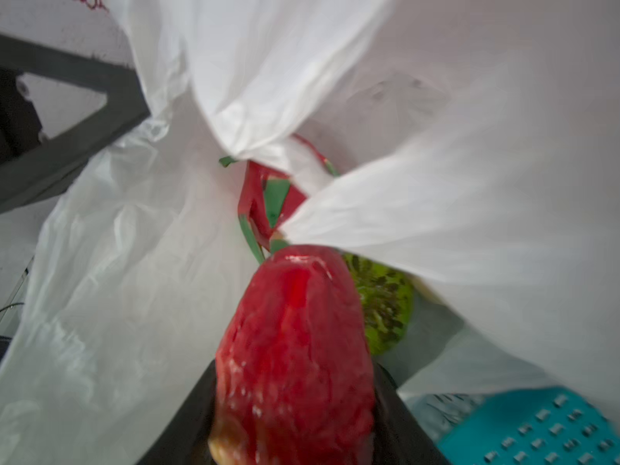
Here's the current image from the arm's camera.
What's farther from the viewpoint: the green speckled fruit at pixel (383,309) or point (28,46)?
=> green speckled fruit at pixel (383,309)
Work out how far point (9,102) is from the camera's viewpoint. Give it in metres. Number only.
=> 0.083
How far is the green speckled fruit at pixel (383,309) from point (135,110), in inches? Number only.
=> 6.9
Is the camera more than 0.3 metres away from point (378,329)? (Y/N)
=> N
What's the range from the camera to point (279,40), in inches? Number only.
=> 1.8
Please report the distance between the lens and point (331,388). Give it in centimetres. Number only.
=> 6.8
